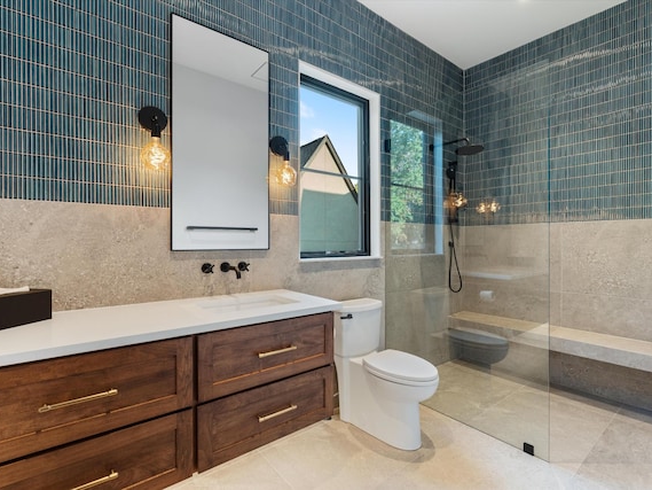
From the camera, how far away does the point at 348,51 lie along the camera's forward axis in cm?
262

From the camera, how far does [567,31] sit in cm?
286

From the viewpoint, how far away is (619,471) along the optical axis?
1.73 metres

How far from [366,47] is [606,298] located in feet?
8.95

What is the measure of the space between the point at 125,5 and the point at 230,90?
1.99 ft

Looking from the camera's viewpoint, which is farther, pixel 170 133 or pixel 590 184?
pixel 590 184

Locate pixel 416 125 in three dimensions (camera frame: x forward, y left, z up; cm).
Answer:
(291, -78, 102)

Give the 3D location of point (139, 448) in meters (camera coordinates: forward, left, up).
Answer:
(1.35, 0.73, -0.79)

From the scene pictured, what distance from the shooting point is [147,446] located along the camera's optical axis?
1.37m

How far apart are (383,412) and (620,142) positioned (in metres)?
2.66

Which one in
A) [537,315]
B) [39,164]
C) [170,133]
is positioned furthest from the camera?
[537,315]

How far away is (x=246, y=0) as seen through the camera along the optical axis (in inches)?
82.6

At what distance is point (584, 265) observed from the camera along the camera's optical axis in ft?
8.89

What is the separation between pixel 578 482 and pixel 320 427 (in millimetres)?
1360

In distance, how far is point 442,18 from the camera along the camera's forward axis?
2.79 m

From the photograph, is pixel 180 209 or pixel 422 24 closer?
pixel 180 209

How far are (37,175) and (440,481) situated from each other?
236cm

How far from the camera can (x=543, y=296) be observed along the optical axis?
2209 mm

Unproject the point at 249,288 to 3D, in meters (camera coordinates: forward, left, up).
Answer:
(2.12, 0.47, -0.27)

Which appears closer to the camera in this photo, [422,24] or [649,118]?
[649,118]

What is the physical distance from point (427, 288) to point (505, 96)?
62.0 inches

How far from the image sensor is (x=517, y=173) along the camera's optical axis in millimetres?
2348

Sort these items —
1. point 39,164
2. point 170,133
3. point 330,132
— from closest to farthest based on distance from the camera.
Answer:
1. point 39,164
2. point 170,133
3. point 330,132
